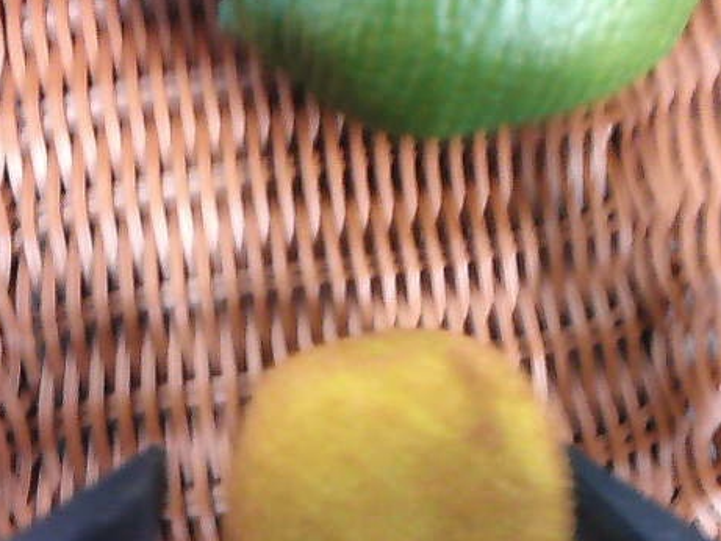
I'd like to know which is nearer the camera: the green mango-like fruit near (x=471, y=11) or the spot at (x=41, y=413).
1. the green mango-like fruit near (x=471, y=11)
2. the spot at (x=41, y=413)
1.
Tell me the distance between the camera and the fuzzy yellow-brown kiwifruit near (x=394, y=494).
1. 5.2 in
2. 3.7 in
3. 7.5 in
2.
Between the spot at (x=591, y=214) and the spot at (x=488, y=19), what's closest to the camera?
1. the spot at (x=488, y=19)
2. the spot at (x=591, y=214)
1.
How far back from the lens is the spot at (x=581, y=169)?
1. 6.1 in
2. 2.9 in
1.
